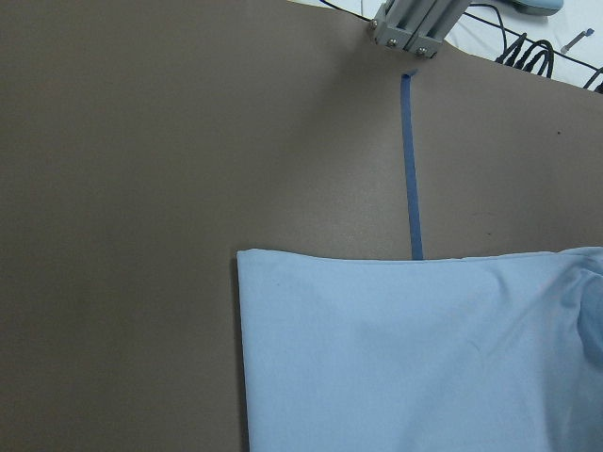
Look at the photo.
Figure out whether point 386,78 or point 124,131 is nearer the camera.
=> Point 124,131.
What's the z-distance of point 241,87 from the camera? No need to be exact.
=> Around 368 mm.
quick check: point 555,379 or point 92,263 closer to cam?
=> Point 92,263.
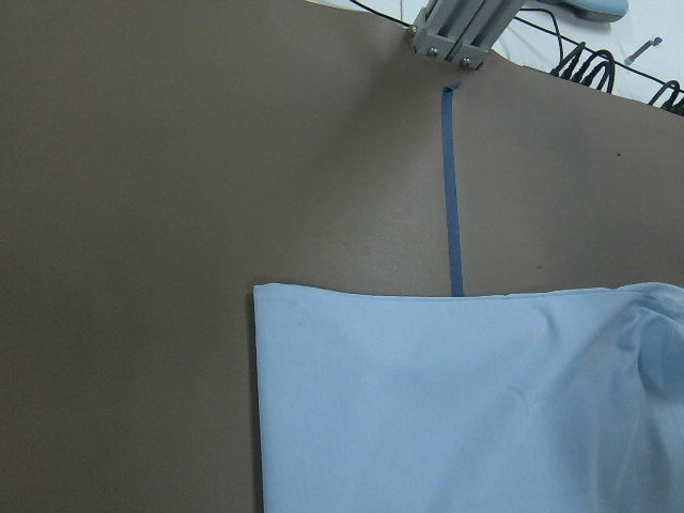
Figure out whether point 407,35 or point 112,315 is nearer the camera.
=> Point 112,315.
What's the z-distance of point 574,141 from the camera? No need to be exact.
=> Around 460 mm.
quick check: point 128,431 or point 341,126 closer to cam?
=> Point 128,431.
